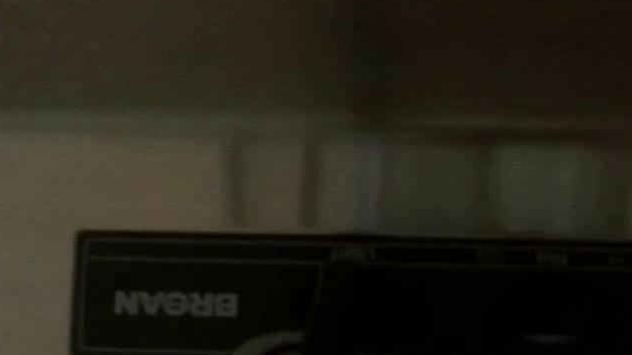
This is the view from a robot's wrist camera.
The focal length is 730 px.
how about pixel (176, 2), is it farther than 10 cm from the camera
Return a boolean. True
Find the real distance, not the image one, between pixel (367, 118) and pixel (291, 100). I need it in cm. 1.8
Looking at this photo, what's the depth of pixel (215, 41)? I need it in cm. 15.7
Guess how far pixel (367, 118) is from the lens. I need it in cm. 17.2
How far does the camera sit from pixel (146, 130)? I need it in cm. 18.2
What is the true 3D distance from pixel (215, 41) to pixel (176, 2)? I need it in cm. 1.2
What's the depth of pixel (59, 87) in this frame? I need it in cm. 17.7
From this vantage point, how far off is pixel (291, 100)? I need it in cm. 17.1
